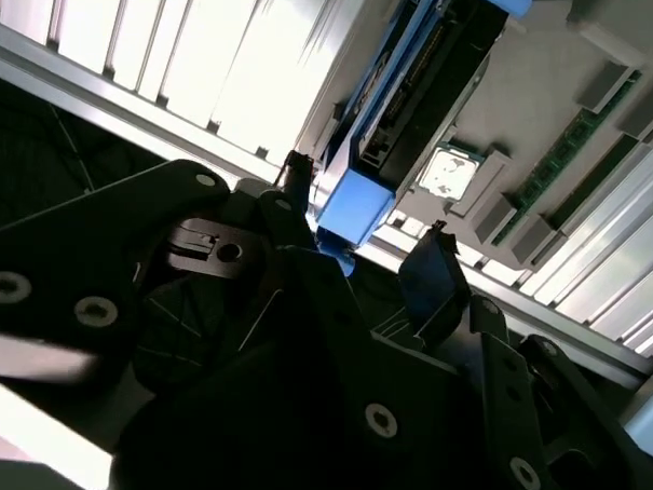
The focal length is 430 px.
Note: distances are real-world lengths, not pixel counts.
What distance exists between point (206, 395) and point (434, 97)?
0.120 m

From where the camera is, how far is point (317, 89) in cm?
29.1

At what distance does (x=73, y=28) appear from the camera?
28.0cm

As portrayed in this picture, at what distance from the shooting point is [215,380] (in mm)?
67

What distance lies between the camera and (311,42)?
10.89 inches

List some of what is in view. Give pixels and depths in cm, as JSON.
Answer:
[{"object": "disk", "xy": [412, 89], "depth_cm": 14.3}]

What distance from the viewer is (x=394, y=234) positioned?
13.51 inches

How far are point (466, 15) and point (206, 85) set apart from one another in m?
0.210

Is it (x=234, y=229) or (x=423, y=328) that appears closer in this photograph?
(x=234, y=229)

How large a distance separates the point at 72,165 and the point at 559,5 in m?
1.315

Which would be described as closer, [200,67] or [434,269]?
[434,269]

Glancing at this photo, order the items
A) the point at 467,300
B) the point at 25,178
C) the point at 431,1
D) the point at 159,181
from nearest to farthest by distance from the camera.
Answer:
the point at 159,181 → the point at 467,300 → the point at 431,1 → the point at 25,178

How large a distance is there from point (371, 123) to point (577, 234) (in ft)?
0.845

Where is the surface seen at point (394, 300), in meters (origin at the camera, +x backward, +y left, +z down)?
(-1.378, -0.219, 0.179)

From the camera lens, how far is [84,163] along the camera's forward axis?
3.892 feet

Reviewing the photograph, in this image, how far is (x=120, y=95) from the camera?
0.300 metres

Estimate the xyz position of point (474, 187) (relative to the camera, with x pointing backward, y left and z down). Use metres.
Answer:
(-0.303, -0.105, -0.041)

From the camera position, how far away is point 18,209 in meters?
1.262
